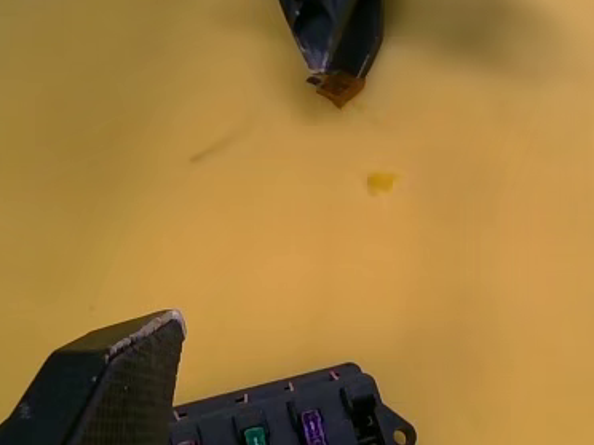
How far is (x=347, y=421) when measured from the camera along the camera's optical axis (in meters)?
0.161

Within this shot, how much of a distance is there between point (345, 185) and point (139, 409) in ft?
0.496

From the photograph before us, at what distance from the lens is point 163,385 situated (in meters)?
0.094

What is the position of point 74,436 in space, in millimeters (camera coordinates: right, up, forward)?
(-23, -22, 64)

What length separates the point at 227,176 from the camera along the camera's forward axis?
0.729 feet

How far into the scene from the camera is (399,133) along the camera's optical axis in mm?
236

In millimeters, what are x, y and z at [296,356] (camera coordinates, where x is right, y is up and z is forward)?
(0, -42, 193)

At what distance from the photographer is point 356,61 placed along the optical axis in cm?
24.3

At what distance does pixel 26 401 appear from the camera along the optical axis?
0.224ft

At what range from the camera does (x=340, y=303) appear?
0.201 metres

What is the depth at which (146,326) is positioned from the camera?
9.1 cm

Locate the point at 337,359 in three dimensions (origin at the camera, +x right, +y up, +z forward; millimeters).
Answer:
(13, -43, 192)

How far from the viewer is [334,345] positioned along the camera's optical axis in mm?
194
